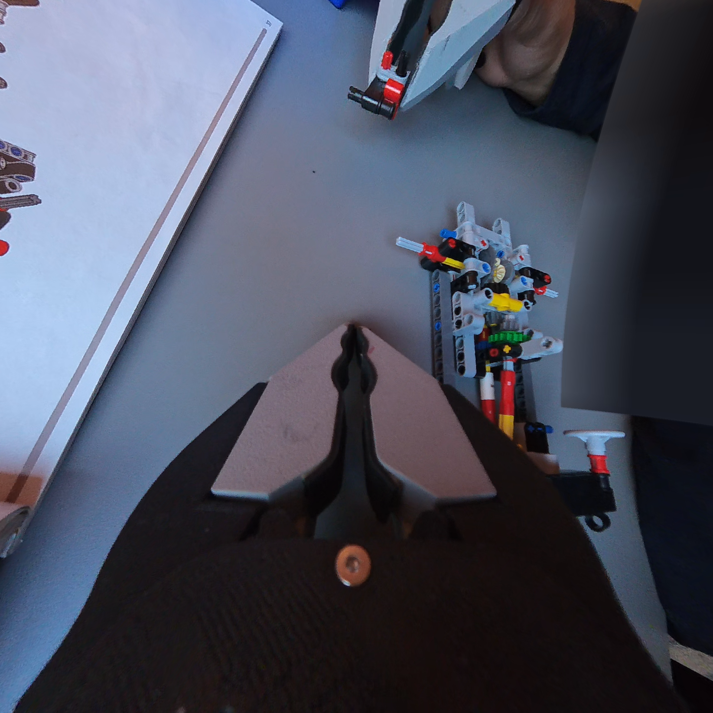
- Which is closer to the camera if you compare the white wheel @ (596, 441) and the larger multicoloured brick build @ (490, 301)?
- the white wheel
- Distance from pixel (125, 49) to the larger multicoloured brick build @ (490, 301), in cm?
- around 20.9 cm
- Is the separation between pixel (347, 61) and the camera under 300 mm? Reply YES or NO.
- YES
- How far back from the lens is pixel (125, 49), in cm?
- around 13.3 cm
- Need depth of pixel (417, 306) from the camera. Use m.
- around 0.177 m
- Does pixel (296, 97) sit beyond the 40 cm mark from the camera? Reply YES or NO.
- NO
